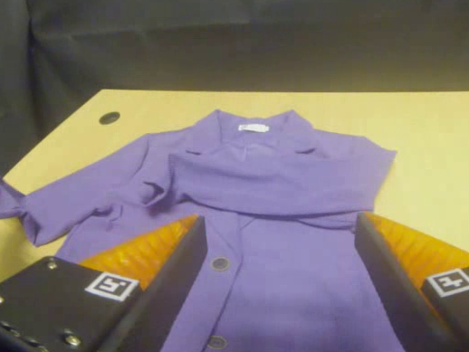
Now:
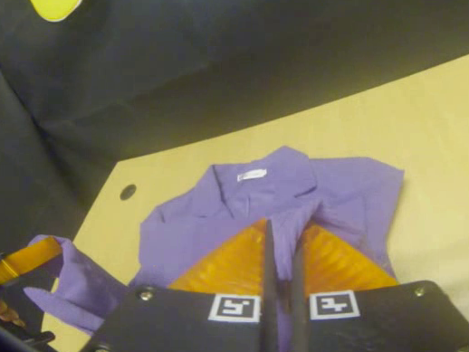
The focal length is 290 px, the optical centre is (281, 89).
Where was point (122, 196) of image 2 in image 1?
[101, 121]
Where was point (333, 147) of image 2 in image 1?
[328, 124]
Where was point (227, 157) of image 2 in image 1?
[229, 109]
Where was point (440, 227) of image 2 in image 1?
[412, 200]
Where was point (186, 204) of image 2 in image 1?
[172, 138]
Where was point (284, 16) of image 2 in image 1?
[330, 6]
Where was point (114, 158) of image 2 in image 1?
[99, 85]
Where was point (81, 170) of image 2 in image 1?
[51, 90]
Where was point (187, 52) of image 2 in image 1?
[232, 7]
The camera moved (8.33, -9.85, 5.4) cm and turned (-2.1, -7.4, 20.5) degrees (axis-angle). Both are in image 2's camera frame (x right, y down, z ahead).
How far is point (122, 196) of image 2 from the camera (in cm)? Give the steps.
In image 1: (101, 121)
Lens distortion: too large to triangulate
Depth ≈ 56.5 cm
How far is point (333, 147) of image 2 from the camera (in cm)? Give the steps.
In image 1: (328, 124)
Lens distortion: too large to triangulate
Depth ≈ 45.2 cm
